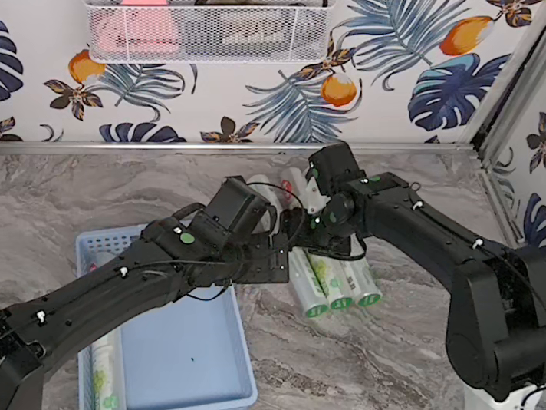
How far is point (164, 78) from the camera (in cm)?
115.6
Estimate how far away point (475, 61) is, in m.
1.111
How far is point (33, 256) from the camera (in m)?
1.069
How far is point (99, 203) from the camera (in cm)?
114.6
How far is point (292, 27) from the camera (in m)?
0.889
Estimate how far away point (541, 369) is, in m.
0.563
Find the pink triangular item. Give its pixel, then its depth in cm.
(139, 28), 88.7 cm
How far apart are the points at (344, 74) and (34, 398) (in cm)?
90.2
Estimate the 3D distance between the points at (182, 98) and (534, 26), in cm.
67.0
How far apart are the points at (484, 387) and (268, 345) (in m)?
0.434
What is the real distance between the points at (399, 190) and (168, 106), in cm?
62.3
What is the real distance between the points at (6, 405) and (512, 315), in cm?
49.3
